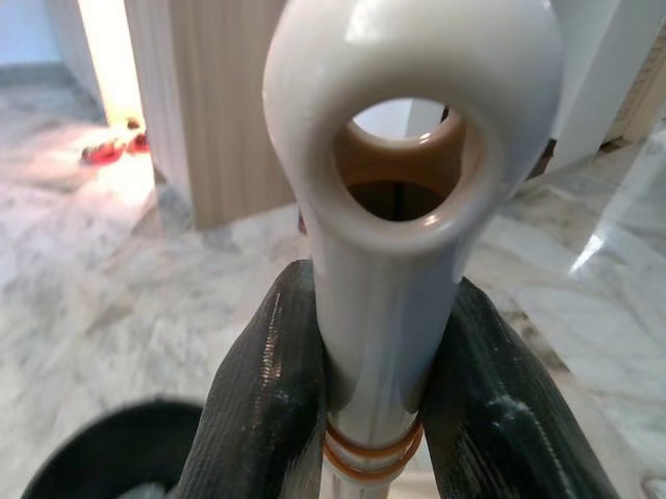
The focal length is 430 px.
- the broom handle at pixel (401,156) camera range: 0.063 meters
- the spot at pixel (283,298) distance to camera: 0.074 meters
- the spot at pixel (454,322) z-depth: 0.071 meters
